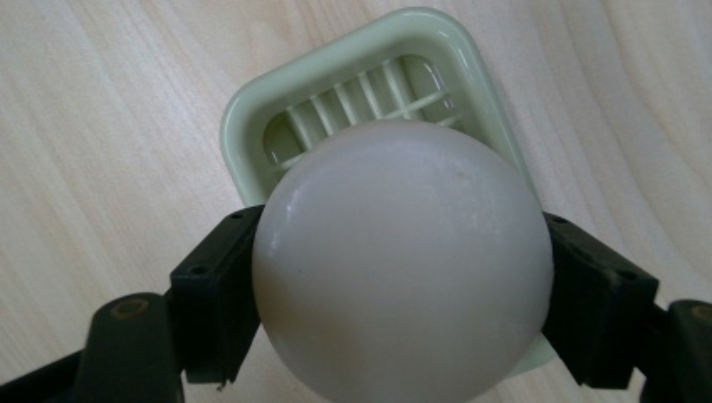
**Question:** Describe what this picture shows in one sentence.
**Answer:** A black gripper holds a smooth, round, whitish object over a pale green slotted tray on a light wood-grain surface.

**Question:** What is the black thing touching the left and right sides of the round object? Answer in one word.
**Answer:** Gripper

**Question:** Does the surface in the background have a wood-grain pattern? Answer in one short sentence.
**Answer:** Yes, it has a light wood-grain pattern.

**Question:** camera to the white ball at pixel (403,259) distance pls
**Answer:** about 7.2 cm

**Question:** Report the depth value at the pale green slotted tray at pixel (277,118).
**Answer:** about 12.4 cm

